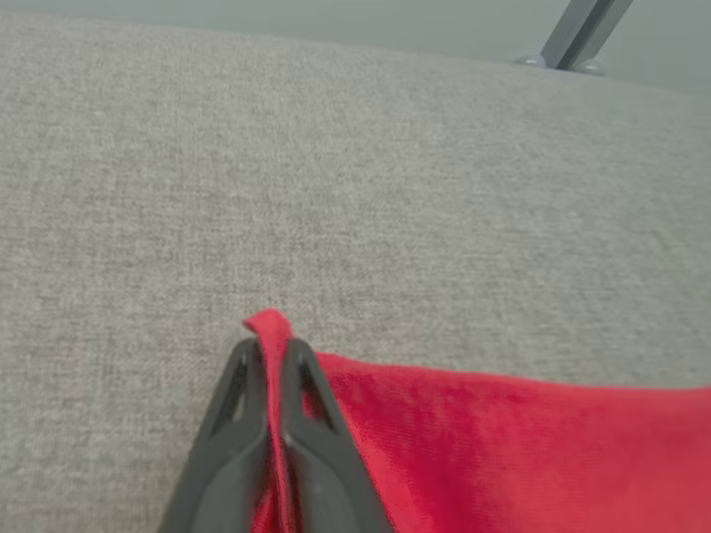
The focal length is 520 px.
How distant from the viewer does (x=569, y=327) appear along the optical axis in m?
0.135

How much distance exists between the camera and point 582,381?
124 mm

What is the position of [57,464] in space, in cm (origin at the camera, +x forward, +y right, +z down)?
(7.9, -5.0, 3.4)

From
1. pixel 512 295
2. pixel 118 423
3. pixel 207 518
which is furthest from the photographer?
pixel 512 295

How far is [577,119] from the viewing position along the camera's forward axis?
22.1 centimetres

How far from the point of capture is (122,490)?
0.261 ft

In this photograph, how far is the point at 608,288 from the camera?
5.91 inches

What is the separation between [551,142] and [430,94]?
4.7 centimetres

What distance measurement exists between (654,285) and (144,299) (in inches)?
5.50

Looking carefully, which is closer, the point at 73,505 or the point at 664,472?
the point at 73,505

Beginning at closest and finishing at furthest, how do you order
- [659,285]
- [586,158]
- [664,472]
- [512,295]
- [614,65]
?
[664,472] → [512,295] → [659,285] → [586,158] → [614,65]

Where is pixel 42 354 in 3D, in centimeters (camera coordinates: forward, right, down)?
(9.1, -6.0, 1.7)

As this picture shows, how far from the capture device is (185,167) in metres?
0.138

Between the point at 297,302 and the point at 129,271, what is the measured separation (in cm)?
3.8

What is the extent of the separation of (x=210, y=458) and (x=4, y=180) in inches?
3.71

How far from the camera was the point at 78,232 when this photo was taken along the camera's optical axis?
0.113m

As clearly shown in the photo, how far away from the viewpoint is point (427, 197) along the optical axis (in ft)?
0.515

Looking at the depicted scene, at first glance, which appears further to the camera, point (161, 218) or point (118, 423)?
point (161, 218)

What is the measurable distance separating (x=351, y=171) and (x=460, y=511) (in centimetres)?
9.8

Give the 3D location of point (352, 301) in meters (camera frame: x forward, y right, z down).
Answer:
(0.122, 0.000, 0.008)

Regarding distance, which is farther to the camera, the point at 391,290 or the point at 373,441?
the point at 391,290

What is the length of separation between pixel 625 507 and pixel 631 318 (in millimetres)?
57

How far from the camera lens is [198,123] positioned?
0.154 m
